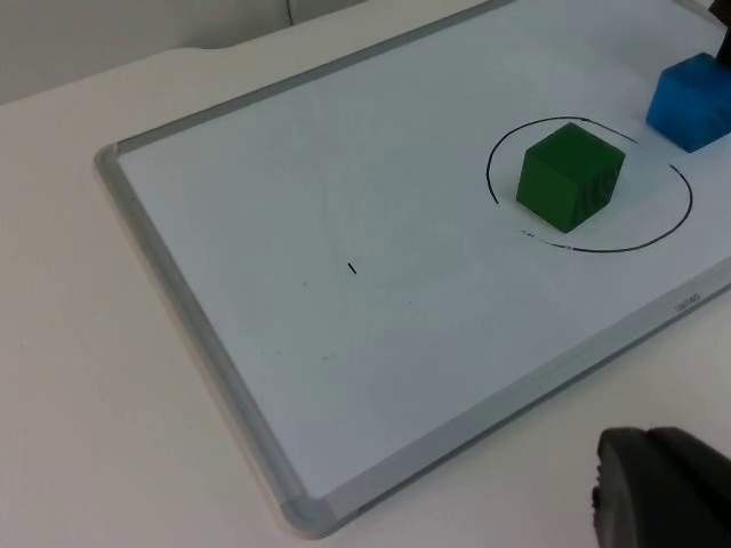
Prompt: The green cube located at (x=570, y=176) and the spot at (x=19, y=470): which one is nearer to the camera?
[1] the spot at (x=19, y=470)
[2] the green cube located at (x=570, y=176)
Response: [1]

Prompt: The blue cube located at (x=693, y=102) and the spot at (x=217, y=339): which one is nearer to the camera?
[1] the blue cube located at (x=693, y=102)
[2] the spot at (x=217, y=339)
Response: [2]

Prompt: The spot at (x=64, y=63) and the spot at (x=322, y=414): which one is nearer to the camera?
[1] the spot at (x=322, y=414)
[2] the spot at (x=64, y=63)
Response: [1]

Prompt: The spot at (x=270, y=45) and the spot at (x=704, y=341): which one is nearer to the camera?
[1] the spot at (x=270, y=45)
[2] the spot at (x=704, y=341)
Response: [2]

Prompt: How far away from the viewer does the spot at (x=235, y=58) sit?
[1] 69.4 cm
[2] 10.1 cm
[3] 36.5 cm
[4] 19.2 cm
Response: [1]

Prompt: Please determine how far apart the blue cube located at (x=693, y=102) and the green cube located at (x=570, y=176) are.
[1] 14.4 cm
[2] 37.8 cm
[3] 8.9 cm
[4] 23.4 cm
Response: [1]

